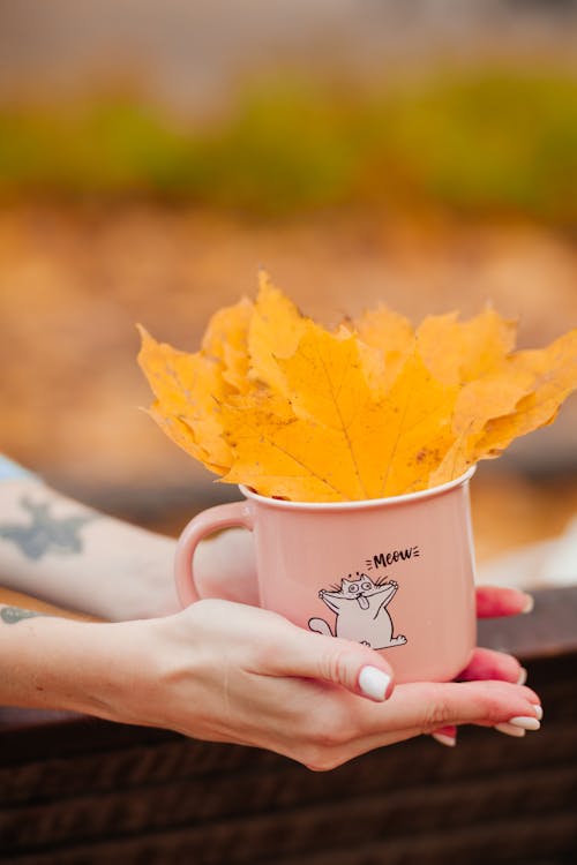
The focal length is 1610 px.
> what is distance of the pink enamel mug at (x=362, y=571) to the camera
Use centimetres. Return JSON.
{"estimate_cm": 63.0}
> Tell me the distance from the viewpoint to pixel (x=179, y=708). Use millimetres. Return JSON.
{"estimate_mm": 665}
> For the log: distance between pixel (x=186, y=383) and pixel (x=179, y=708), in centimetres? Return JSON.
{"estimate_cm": 13.5}
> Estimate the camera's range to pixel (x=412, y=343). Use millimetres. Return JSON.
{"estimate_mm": 703}
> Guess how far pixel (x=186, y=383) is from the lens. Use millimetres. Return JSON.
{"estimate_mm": 677}
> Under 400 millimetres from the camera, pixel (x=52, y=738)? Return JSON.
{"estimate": false}
